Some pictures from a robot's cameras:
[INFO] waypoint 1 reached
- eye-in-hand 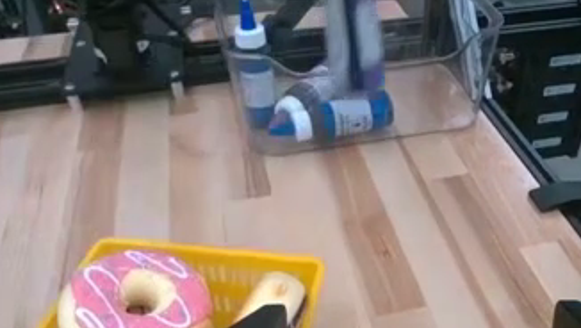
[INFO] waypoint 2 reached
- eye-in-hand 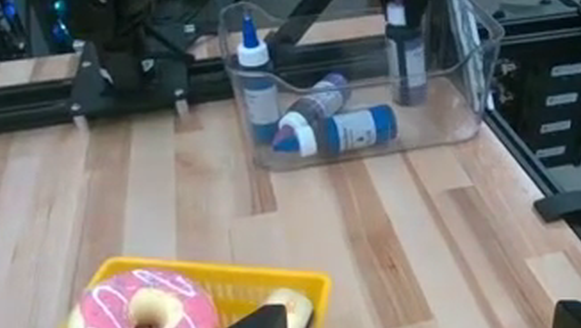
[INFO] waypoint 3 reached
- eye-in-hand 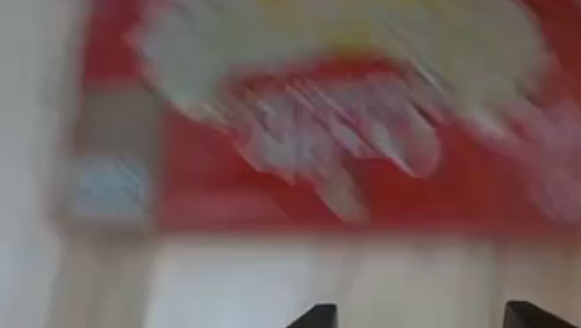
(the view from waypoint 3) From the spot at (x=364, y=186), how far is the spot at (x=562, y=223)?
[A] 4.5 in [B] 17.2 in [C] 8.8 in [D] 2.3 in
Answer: [D]
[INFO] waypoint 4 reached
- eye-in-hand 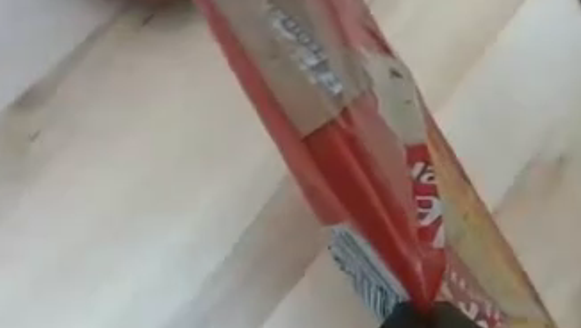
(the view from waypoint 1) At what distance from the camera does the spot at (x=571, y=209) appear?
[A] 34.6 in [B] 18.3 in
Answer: [B]
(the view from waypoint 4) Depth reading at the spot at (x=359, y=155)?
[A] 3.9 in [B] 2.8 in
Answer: [A]
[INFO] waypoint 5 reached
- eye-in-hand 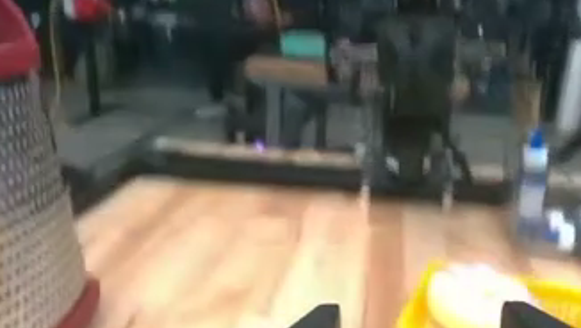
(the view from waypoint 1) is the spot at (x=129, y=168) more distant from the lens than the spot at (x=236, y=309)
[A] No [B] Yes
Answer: [B]
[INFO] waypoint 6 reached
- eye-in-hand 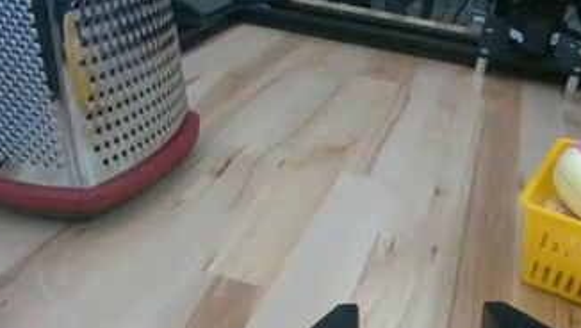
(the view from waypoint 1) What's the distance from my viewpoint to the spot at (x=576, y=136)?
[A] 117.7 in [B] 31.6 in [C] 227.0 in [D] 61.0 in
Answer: [B]
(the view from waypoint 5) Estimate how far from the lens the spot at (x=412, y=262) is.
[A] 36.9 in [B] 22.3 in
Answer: [B]
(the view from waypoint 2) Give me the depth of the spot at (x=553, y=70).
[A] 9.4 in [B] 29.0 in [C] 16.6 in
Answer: [B]
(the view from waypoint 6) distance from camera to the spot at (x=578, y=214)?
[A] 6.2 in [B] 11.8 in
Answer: [B]
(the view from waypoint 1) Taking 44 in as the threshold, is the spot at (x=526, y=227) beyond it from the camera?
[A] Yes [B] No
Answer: [B]
